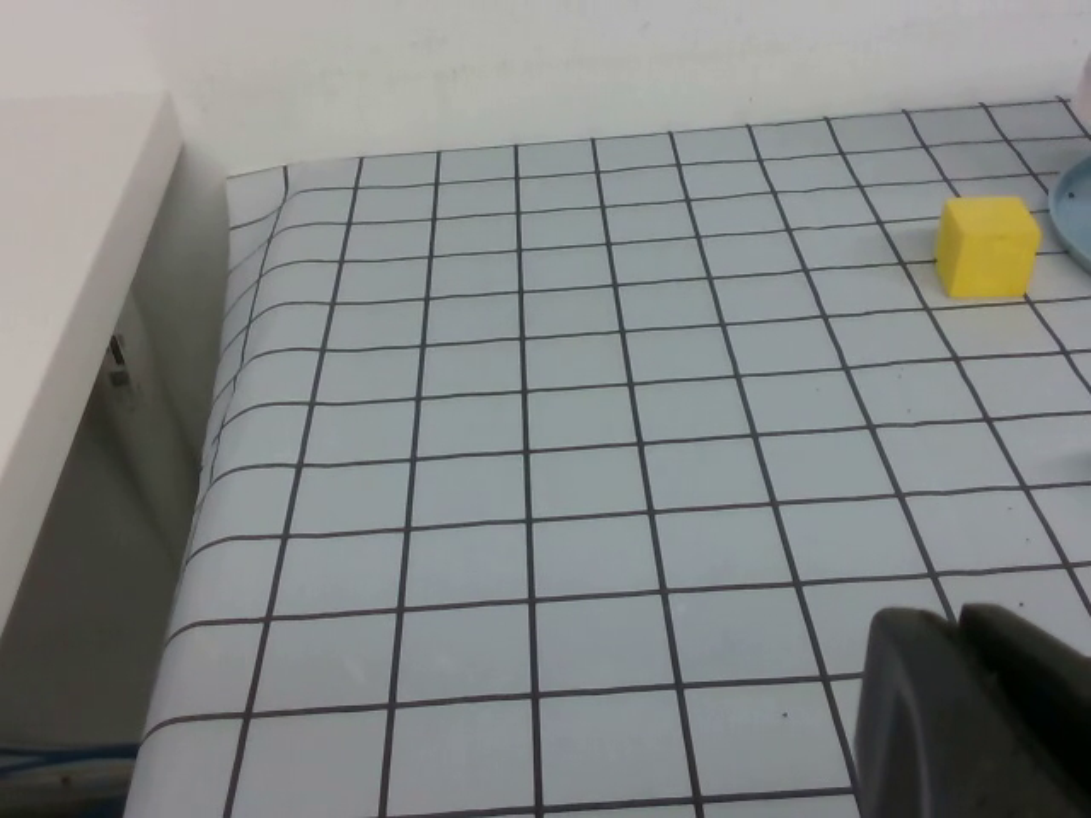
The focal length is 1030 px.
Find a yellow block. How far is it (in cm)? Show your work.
Position in the image: (991, 234)
Opposite edges: (988, 198), (988, 295)
Apparent size = 295 - 198 = 97 px
Actual size: about 4.7 cm
Depth = focal length * actual size / apparent size = 1030 * 4.7 / 97 = 49.9 cm
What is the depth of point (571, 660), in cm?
35.1
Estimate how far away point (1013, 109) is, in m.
0.653
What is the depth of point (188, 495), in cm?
72.2
